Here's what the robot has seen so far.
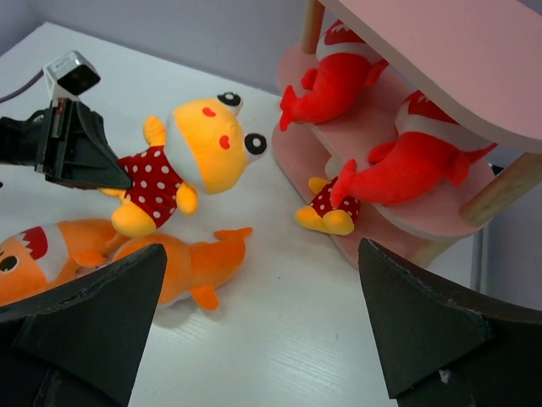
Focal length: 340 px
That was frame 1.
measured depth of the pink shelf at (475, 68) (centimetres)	28.2
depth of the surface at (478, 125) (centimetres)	25.8
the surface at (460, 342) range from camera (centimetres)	6.8
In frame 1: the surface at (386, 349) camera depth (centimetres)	11.3
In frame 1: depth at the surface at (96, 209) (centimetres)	58.9
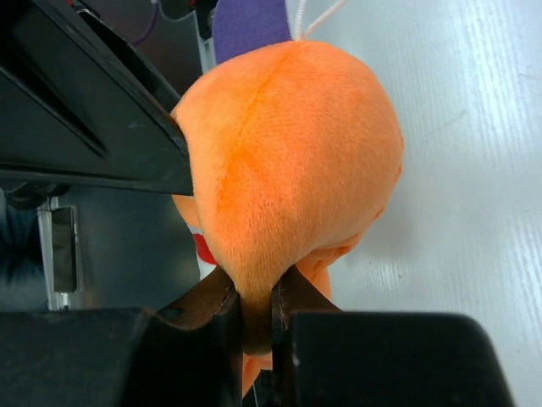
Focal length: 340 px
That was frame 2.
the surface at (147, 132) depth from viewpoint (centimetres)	10.9
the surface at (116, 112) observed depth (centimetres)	10.6
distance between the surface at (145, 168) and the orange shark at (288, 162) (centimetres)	5.1
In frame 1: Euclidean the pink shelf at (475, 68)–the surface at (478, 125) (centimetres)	6.1
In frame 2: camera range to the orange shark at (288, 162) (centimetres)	9.2
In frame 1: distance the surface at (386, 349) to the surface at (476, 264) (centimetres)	57.9
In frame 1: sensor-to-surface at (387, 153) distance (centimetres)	41.2
